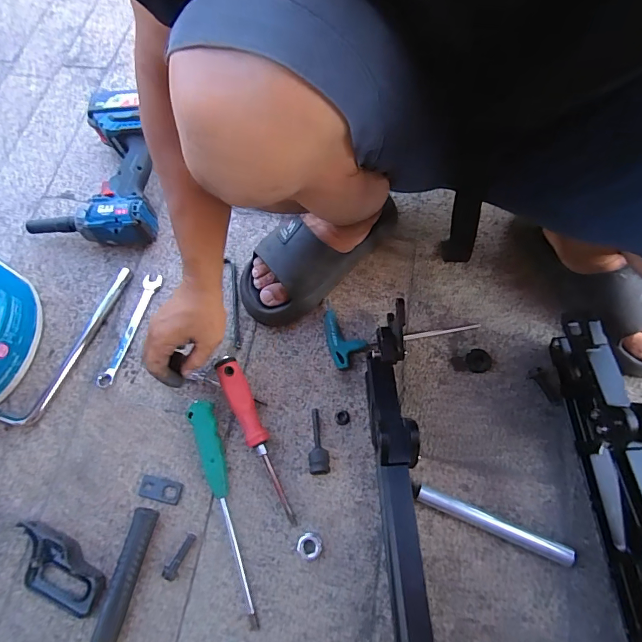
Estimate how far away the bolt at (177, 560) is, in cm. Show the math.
Opposite edges: (191, 533), (166, 580)
True size parallel to the image plane ≈ 6.0 cm
Size in pixels = sqrt((191 - 166)^2 + (580 - 533)^2) = 53 px
Focal length ≈ 410 px
Depth = focal length * true size / size in pixels = 410 * 6.0 / 53 = 46.4 cm
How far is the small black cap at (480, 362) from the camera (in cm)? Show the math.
Opposite edges: (464, 360), (492, 360)
True size parallel to the image plane ≈ 3.6 cm
Size in pixels = 492 - 464 = 28 px
Depth = focal length * true size / size in pixels = 410 * 3.6 / 28 = 52.7 cm
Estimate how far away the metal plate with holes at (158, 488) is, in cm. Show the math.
Opposite edges: (140, 484), (181, 495)
True size parallel to the image plane ≈ 5.2 cm
Size in pixels = sqrt((181 - 140)^2 + (495 - 484)^2) = 42 px
Depth = focal length * true size / size in pixels = 410 * 5.2 / 42 = 50.8 cm
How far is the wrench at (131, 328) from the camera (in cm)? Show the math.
Opposite edges: (158, 274), (101, 387)
True size parallel to the image plane ≈ 17.7 cm
Size in pixels = sqrt((158 - 101)^2 + (387 - 274)^2) = 127 px
Depth = focal length * true size / size in pixels = 410 * 17.7 / 127 = 57.1 cm
